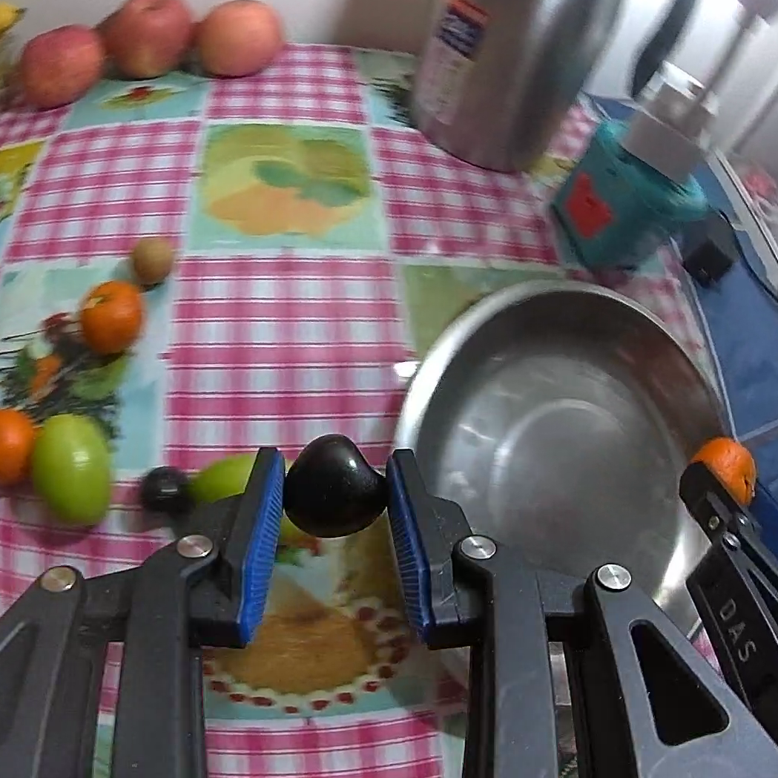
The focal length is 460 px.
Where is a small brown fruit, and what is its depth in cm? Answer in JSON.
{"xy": [152, 260], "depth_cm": 22.3}
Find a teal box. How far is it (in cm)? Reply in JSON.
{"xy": [619, 212], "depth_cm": 23.5}
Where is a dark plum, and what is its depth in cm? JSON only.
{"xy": [334, 495], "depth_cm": 11.5}
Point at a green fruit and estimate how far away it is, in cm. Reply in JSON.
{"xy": [70, 479], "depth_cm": 16.1}
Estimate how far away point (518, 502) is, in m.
0.21
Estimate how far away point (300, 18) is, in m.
0.34
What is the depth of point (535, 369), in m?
0.24
